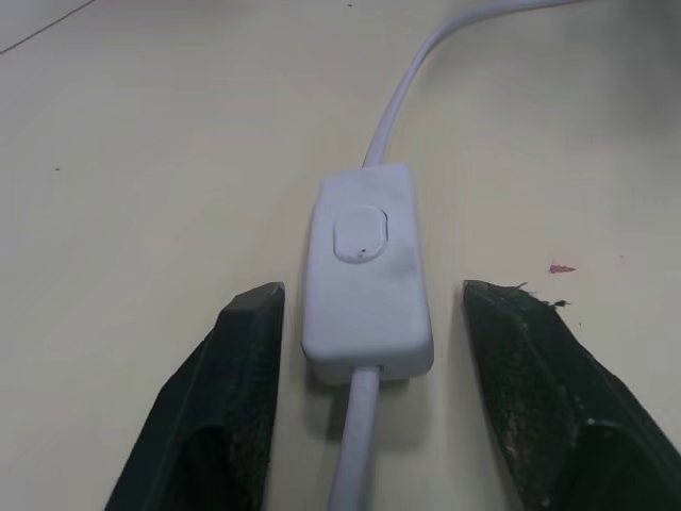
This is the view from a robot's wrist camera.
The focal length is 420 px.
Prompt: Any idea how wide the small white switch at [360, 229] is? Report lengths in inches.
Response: Roughly 0.5 in.

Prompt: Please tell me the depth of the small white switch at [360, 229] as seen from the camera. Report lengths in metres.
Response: Close to 0.097 m.

